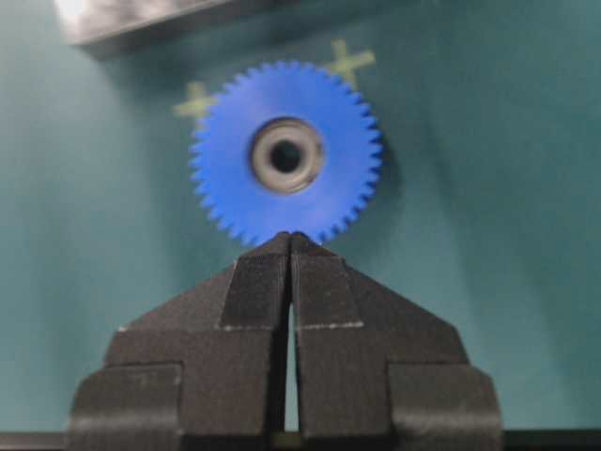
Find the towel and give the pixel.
I can't spot any towel.
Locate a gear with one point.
(224, 140)
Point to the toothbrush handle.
I'd need a view that shows the toothbrush handle, and this one doesn't.
